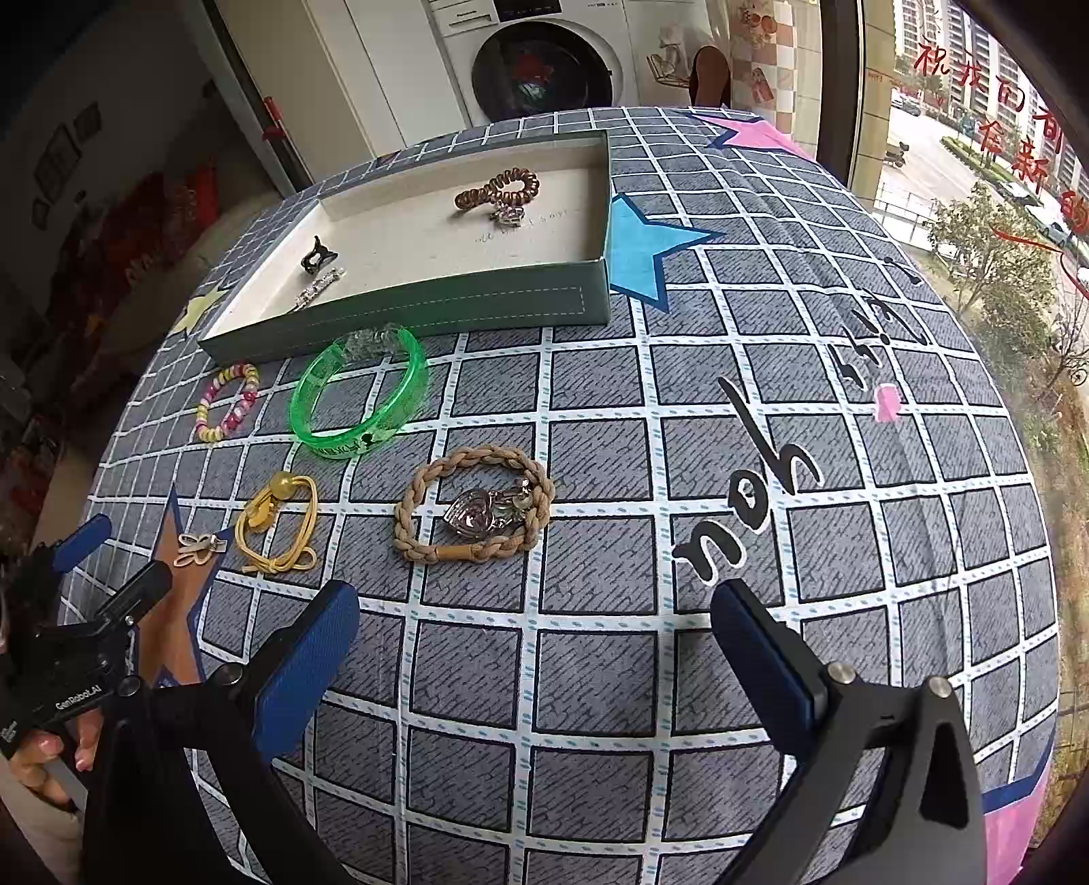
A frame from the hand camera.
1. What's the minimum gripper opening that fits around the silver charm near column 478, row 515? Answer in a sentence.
The width across the silver charm near column 478, row 515 works out to 1.7 centimeters.
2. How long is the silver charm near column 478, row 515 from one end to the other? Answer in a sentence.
In the real world, the longest dimension of the silver charm near column 478, row 515 is about 3.3 centimeters.
